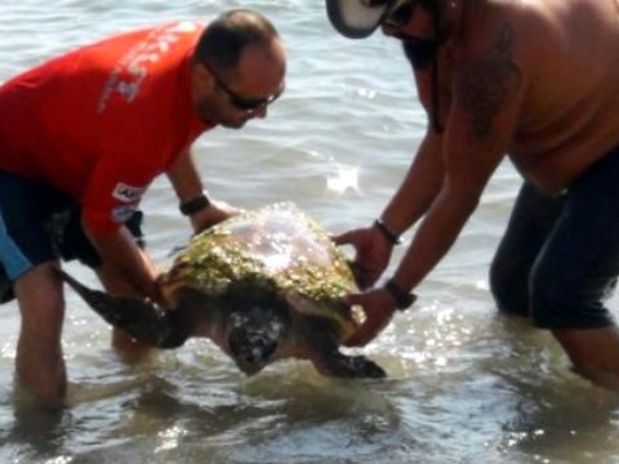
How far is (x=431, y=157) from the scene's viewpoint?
217 inches

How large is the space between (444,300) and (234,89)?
2.16 m

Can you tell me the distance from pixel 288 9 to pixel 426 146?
7204 mm

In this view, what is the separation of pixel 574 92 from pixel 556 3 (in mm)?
275

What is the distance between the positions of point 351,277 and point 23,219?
115 centimetres

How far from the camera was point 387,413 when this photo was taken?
558cm

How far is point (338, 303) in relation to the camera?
543 centimetres

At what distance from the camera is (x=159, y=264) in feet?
22.9

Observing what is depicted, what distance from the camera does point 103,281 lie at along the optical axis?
5872 millimetres

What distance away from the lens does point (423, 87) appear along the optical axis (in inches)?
207

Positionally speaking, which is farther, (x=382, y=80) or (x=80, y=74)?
(x=382, y=80)

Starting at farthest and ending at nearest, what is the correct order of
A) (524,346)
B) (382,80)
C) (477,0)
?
(382,80) > (524,346) > (477,0)

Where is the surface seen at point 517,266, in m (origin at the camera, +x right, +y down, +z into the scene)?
(0.76, 0.12, 6.09)

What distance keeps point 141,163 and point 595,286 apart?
59.7 inches

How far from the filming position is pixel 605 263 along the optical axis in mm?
5279

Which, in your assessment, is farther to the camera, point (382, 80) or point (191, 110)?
point (382, 80)

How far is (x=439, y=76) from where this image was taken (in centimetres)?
508

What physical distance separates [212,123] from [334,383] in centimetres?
122

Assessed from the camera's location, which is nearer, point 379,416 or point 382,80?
point 379,416

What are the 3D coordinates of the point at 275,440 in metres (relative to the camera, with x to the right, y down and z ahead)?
(-0.11, 0.66, 5.31)

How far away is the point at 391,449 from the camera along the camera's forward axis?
5.27 meters

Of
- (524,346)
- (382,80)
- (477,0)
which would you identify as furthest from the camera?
(382,80)

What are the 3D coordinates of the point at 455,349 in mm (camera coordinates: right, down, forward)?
(548, 442, 6243)
